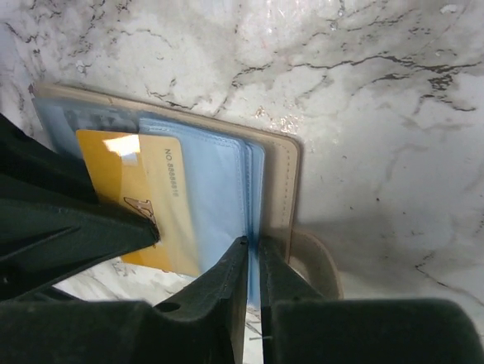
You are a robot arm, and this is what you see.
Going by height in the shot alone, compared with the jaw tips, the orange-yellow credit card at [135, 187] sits higher.
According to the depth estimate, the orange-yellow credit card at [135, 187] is 16.1 centimetres from the camera.
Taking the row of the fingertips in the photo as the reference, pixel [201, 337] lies below it.
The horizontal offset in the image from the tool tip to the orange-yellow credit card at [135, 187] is 6.0 centimetres left.
